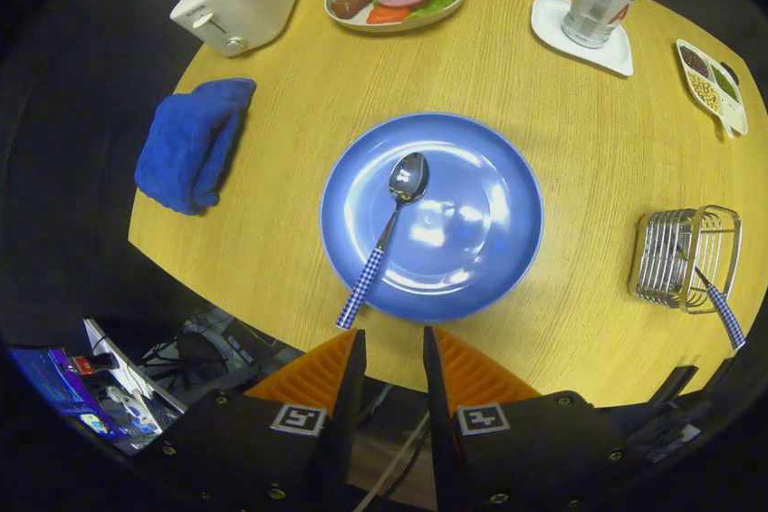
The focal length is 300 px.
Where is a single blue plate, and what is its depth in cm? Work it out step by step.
Position in the image: (490, 214)
Edges: (320, 218), (542, 218)
Span in the image = 542 - 320 = 222 px
True span: about 20.6 cm
Distance from the camera = focal length * true span / span in the image = 300 * 20.6 / 222 = 27.8 cm
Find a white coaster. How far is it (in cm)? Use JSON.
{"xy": [551, 24], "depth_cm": 27.1}
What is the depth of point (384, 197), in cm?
28.8
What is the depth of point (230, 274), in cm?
32.2
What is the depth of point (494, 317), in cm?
26.2
